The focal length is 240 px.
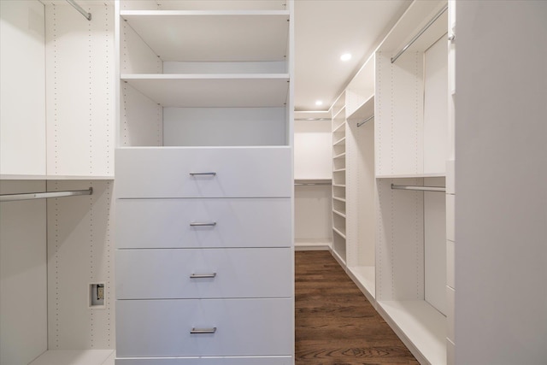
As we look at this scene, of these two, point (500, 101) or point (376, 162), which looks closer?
point (500, 101)

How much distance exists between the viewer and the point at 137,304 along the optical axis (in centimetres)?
113

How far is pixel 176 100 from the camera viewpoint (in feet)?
4.80

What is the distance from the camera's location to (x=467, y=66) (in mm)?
260

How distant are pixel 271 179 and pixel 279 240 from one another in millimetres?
294

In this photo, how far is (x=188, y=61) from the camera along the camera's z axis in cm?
156

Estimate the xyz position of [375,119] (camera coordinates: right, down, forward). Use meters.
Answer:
(0.81, -0.50, 1.94)

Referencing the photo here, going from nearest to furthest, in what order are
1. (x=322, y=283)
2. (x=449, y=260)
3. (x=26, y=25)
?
(x=449, y=260) → (x=26, y=25) → (x=322, y=283)

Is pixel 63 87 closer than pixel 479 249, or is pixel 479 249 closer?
pixel 479 249

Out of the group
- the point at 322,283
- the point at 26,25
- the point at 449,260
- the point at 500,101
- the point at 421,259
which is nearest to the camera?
the point at 500,101

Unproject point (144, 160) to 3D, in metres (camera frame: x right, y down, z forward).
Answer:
(-0.61, -0.10, 1.14)

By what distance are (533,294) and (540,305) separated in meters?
0.02

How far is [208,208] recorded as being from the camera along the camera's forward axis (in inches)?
45.3

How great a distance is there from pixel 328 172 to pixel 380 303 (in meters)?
2.15

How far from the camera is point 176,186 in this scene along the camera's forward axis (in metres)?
1.15

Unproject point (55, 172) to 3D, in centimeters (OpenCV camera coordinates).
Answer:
(-124, -6, 138)

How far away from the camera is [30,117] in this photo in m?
1.29

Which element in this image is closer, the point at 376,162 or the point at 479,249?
the point at 479,249

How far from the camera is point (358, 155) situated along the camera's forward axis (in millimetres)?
2754

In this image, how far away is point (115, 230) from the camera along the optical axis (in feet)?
3.72

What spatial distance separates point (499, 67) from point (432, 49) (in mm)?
1979

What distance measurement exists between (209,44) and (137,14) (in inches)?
14.3

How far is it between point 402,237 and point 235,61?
1.76 meters
